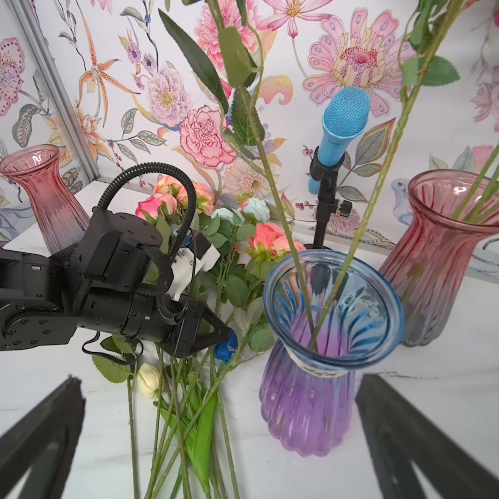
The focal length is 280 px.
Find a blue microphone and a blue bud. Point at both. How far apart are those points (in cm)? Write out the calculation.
Blue microphone: pixel (345, 115), depth ≈ 29.8 cm
Blue bud: pixel (226, 349), depth ≈ 39.2 cm
Gap in the image plane ≈ 29.5 cm
Depth gap = 39.2 - 29.8 = 9.4 cm
Distance = √(gap in the image plane² + depth gap²) = √(29.5² + 9.4²) = 31.0 cm
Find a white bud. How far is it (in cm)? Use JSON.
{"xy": [149, 376], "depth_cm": 37.8}
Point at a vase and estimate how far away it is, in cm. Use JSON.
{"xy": [307, 394], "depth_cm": 24.9}
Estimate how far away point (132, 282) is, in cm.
28.0
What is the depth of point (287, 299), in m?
0.243
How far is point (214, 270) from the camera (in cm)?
51.1
